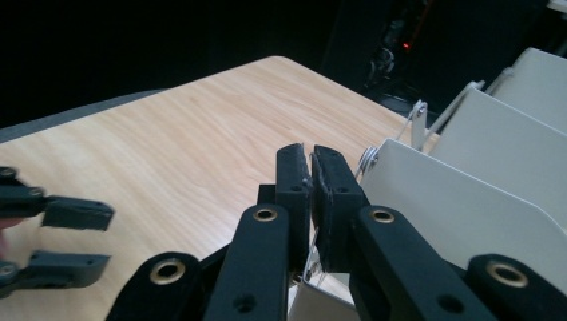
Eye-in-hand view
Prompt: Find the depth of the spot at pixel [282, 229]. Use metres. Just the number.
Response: 0.066

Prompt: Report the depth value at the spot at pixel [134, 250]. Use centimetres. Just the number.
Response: 24.2

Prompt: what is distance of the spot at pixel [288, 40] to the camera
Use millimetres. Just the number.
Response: 1362

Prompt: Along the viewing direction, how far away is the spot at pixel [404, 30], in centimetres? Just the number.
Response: 166.0

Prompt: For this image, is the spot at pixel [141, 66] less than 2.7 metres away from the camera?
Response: Yes.

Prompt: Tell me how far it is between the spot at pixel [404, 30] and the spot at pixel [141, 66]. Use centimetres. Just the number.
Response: 141.3

